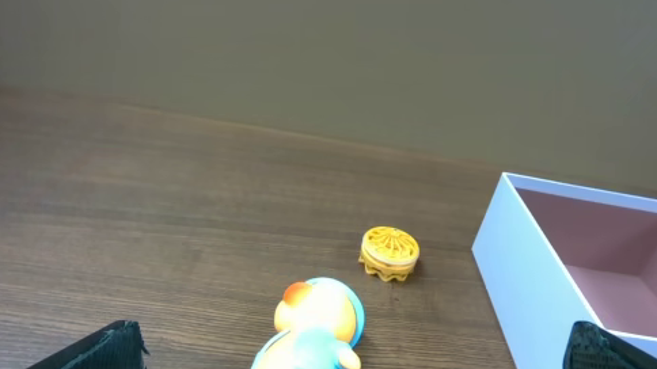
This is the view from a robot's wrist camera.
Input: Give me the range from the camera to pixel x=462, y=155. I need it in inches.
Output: 25.1 in
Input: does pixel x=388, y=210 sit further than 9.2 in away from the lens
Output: Yes
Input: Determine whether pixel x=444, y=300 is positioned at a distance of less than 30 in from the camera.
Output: Yes
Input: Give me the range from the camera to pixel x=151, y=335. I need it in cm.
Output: 29.5 cm
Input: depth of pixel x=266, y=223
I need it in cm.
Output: 42.4 cm
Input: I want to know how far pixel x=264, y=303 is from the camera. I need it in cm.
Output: 33.5 cm
